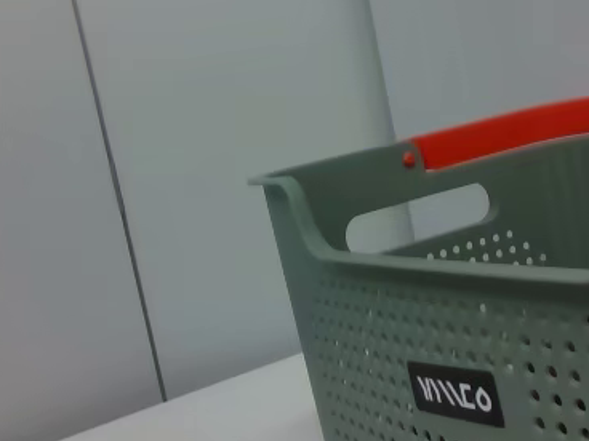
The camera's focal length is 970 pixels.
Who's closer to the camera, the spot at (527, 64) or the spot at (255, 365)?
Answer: the spot at (527, 64)
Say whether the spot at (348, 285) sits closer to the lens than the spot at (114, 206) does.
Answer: yes
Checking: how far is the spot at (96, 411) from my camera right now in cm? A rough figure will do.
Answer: 86 centimeters
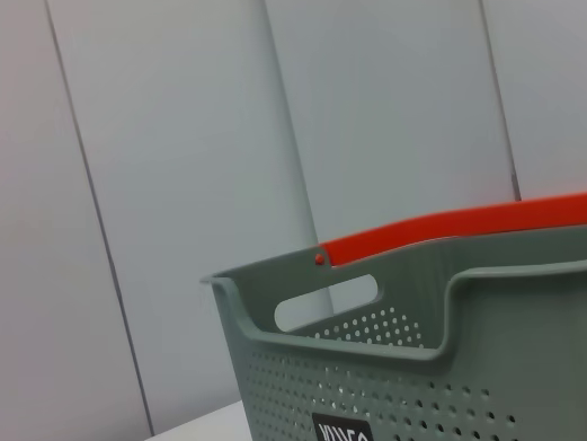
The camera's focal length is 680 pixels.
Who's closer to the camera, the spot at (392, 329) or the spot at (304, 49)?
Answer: the spot at (392, 329)
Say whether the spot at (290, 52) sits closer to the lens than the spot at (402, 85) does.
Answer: no
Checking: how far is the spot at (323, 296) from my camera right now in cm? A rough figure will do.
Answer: 96 centimeters
